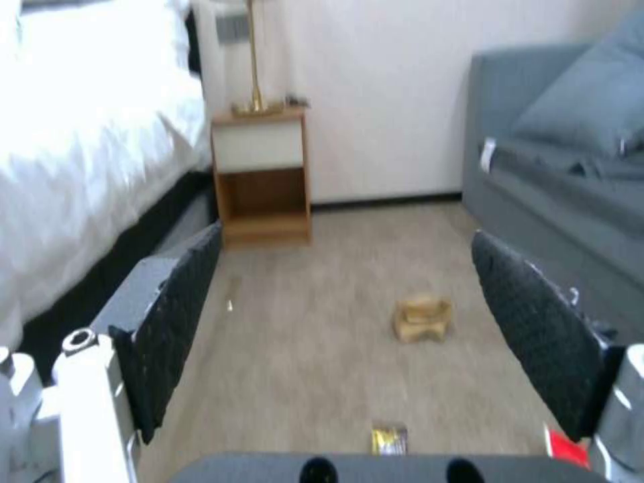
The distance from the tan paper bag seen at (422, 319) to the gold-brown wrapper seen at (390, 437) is 34 cm.
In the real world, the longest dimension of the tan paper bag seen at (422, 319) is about 17 cm.
